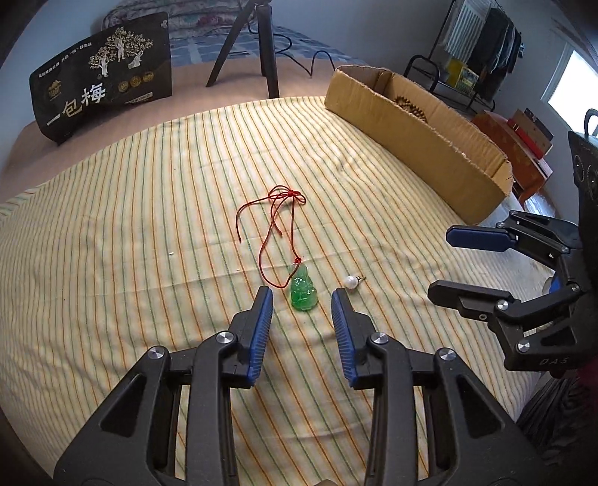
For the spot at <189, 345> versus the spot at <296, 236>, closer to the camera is the spot at <189, 345>.
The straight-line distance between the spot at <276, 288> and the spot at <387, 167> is 0.18 m.
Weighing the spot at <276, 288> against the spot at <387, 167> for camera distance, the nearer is the spot at <276, 288>.
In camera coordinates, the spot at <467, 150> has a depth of 0.29 m.
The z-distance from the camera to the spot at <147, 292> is 0.12 m.
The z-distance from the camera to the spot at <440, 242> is 0.19 m.
